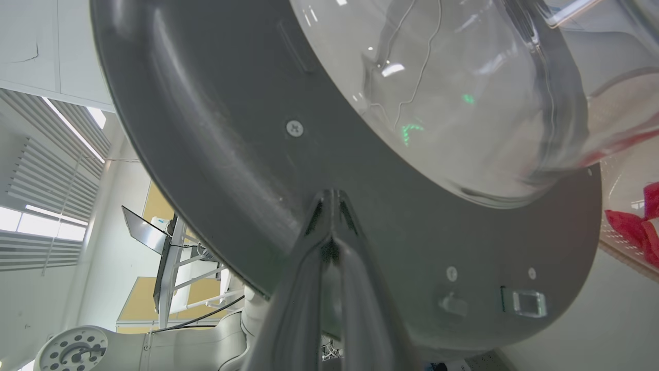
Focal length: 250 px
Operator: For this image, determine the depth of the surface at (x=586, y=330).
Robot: The depth is 43.3 cm.
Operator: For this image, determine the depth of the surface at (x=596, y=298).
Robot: The depth is 42.8 cm.
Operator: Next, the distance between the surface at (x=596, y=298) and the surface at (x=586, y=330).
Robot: Close to 6.2 cm.
